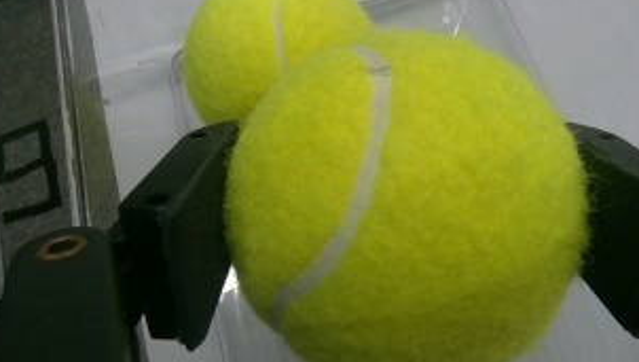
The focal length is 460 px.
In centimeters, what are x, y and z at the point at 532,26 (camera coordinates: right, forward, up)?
(9.2, 19.3, 6.7)

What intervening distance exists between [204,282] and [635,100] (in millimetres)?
181

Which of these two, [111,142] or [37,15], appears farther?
[37,15]

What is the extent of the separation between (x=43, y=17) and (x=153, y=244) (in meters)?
1.27

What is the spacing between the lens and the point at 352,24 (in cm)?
13.2

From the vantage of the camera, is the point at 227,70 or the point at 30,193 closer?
the point at 227,70

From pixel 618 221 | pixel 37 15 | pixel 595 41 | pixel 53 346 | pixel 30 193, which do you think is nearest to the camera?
pixel 53 346

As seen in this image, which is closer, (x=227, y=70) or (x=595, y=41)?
(x=227, y=70)

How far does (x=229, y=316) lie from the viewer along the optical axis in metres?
0.17

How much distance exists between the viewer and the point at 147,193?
0.260 ft

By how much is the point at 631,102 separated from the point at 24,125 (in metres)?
1.15

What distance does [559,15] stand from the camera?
0.631 ft

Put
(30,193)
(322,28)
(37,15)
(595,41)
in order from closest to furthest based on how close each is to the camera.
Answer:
(322,28) < (595,41) < (30,193) < (37,15)

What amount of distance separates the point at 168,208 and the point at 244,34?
0.217 feet

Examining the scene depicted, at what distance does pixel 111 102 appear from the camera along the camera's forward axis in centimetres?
21.8

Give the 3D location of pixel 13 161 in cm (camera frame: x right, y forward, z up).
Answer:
(-63.0, 101.6, 3.8)

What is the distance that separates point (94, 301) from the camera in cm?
6.5

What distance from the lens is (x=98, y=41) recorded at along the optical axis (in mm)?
228

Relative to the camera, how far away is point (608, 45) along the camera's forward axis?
18.4 cm

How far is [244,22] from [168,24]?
4.55 inches

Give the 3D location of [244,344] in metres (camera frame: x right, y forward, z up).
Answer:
(-0.027, 0.169, -0.059)

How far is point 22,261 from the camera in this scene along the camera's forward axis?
73 mm
